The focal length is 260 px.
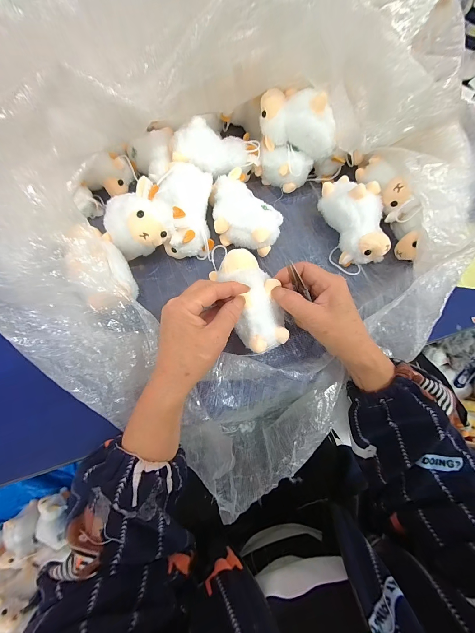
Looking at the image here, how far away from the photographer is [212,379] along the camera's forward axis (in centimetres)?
29.3

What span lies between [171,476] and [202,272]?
0.781 ft

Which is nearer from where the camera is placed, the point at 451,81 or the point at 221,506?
the point at 221,506

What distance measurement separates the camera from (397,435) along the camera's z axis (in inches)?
10.25

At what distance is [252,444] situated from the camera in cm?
31.4

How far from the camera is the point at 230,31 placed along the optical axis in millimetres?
249

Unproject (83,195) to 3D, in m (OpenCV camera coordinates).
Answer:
(-0.209, -0.165, 0.359)

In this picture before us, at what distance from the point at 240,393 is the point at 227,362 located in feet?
0.121

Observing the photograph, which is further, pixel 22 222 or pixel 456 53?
pixel 456 53

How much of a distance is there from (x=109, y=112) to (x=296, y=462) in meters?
0.450

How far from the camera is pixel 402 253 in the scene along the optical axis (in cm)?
35.1

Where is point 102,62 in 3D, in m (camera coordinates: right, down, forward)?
(-0.131, -0.247, 0.257)

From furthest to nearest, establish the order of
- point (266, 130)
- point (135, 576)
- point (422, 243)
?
point (266, 130), point (422, 243), point (135, 576)

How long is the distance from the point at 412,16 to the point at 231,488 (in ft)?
1.947

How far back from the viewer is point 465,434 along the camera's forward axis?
0.573 metres

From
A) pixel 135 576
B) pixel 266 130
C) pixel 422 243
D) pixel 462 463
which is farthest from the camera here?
pixel 266 130

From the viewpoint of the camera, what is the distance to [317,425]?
0.919 feet

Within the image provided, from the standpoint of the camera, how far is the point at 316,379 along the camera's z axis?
308 millimetres

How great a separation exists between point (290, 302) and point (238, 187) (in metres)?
0.189

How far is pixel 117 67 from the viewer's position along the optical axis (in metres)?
0.266

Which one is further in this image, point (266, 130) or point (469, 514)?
point (266, 130)

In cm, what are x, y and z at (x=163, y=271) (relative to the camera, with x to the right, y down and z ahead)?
(-10.2, -6.1, 36.2)

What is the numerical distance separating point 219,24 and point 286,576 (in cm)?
51.5
